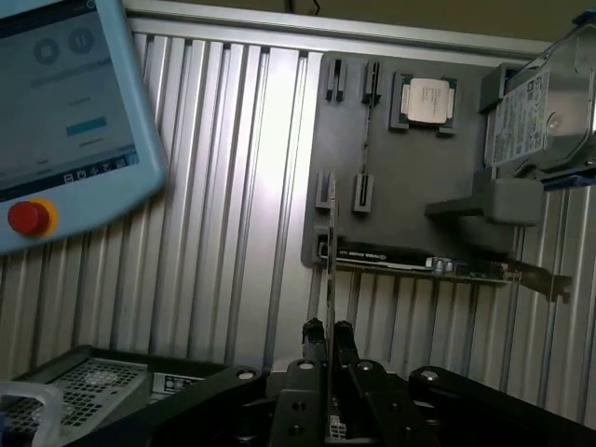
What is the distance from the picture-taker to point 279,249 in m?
0.371

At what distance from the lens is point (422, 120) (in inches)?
13.49

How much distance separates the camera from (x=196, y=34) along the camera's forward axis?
1.209ft

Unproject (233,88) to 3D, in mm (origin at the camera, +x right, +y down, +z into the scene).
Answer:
(-65, -141, 370)

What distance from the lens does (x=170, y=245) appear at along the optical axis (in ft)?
1.211

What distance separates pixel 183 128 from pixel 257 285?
17.5 centimetres

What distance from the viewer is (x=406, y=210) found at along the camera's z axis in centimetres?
35.5

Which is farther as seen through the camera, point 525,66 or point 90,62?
point 90,62

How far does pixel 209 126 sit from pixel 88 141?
4.40 inches

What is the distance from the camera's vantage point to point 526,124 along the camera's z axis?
0.925 feet

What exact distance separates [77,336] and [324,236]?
271 mm

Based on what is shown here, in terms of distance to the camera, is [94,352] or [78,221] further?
[94,352]

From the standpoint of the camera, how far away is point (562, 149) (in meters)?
0.238

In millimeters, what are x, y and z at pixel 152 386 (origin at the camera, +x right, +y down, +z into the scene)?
(-140, 153, 351)

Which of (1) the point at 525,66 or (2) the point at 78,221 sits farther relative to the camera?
(2) the point at 78,221

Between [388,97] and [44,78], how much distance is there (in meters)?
0.325

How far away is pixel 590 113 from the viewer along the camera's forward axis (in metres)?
0.217

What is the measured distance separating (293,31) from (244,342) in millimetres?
321

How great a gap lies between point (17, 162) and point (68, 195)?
0.201 ft

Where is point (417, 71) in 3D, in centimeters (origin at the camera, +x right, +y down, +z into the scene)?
(11.8, -15.3, 35.6)

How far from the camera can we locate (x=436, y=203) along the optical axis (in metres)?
0.326

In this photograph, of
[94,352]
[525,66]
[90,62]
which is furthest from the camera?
[94,352]

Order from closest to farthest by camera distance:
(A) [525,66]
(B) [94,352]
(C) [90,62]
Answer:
1. (A) [525,66]
2. (C) [90,62]
3. (B) [94,352]
